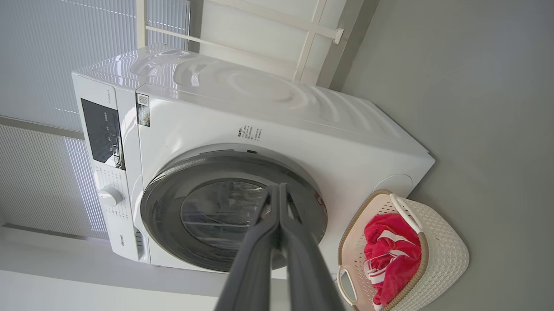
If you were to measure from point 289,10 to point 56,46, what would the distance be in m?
1.337

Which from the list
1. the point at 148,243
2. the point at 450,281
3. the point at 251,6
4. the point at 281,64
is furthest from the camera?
the point at 281,64

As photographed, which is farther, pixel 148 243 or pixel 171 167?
pixel 148 243

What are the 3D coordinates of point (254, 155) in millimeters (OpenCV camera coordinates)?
(-49, 1, 468)

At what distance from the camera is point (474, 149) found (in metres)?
0.497

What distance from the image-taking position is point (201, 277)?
196.0 cm

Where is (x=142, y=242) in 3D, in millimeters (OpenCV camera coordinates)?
(-426, 275, 666)

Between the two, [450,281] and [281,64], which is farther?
[281,64]

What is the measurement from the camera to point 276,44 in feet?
4.430

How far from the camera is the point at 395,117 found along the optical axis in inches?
30.79

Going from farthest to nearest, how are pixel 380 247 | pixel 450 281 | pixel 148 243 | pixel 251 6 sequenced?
pixel 251 6 → pixel 148 243 → pixel 380 247 → pixel 450 281

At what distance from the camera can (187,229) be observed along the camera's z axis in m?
0.628

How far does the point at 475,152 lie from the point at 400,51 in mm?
507

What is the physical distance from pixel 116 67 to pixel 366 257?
78.6cm

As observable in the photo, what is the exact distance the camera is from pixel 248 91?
618 mm

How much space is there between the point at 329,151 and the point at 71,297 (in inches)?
74.55

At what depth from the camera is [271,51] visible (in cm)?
137.3

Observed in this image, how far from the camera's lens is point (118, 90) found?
42.9 centimetres

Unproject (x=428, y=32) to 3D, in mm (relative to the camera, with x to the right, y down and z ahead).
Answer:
(474, -386, 716)

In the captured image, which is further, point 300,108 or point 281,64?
point 281,64

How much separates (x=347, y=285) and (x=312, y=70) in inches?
48.35

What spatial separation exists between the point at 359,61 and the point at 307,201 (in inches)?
35.63

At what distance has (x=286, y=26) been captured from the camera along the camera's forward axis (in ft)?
4.286
